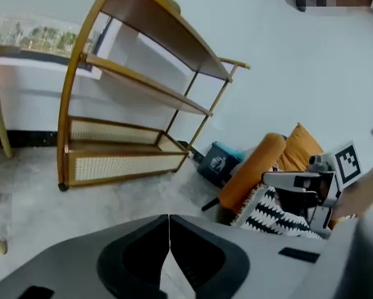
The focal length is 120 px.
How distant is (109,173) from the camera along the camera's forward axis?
424 mm

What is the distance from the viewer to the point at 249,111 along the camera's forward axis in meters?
1.047

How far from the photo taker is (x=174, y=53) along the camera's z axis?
0.567 meters

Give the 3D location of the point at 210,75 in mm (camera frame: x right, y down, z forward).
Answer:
(150, -443, 686)

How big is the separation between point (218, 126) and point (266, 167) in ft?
2.516

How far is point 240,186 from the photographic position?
501 mm

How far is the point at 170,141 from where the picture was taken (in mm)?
862

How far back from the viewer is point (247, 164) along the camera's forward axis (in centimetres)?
50.1

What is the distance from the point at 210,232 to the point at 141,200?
50.9 centimetres

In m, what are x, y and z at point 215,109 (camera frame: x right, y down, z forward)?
(0.283, -0.387, 1.186)

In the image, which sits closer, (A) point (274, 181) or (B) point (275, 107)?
(A) point (274, 181)

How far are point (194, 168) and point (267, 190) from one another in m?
0.693

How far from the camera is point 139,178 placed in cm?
61.2

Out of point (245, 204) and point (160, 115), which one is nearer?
point (245, 204)

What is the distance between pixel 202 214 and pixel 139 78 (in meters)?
0.687

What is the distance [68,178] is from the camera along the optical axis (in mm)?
298

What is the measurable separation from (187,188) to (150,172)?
0.921 ft

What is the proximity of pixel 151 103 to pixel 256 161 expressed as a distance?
655 mm

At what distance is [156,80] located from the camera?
2.156 feet

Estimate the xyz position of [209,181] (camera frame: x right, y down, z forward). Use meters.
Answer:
(0.195, 0.270, 1.020)

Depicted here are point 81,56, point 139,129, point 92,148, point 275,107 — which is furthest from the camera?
point 275,107

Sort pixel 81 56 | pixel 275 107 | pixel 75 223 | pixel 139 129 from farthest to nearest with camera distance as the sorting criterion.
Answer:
pixel 275 107 → pixel 139 129 → pixel 75 223 → pixel 81 56

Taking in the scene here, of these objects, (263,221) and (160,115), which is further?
(160,115)
